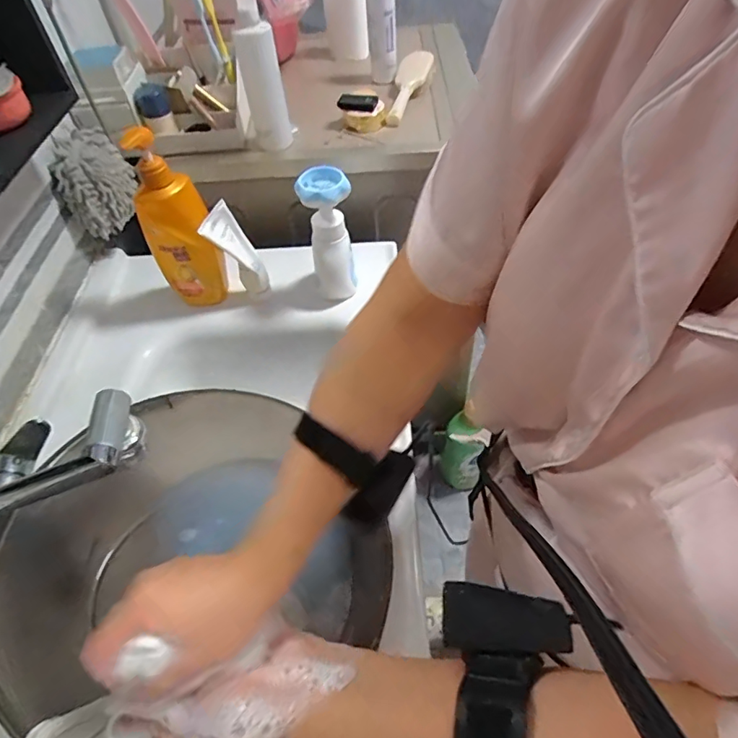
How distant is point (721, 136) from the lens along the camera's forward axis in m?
0.161

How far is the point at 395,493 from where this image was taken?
1.343ft

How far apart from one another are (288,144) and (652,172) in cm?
76.8

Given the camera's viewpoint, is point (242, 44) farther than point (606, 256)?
Yes

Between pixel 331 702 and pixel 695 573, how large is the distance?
0.690 feet

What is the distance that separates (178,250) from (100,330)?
19.1 cm

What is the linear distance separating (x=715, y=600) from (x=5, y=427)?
719 millimetres

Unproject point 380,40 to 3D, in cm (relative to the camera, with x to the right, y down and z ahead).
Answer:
(2.2, -61.1, 92.6)

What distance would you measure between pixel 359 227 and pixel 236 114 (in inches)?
10.86

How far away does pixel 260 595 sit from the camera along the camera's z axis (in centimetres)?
32.3

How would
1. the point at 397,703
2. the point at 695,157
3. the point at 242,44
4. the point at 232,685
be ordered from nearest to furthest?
the point at 695,157, the point at 397,703, the point at 232,685, the point at 242,44

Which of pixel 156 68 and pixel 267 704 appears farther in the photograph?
pixel 156 68

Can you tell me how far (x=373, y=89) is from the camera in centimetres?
98.6

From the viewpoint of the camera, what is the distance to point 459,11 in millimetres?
1804

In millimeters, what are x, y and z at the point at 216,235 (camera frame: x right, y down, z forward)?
(-216, -188, 704)

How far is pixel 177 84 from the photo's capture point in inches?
31.31

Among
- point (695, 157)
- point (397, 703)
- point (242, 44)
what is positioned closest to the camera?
point (695, 157)

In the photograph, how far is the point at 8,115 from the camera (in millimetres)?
545

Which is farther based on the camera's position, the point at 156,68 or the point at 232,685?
the point at 156,68

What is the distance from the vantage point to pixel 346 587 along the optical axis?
1.835 feet

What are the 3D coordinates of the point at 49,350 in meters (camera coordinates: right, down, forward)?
(-0.449, -0.026, 0.700)

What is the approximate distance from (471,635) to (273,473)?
16.76 inches

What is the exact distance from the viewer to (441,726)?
26.0cm
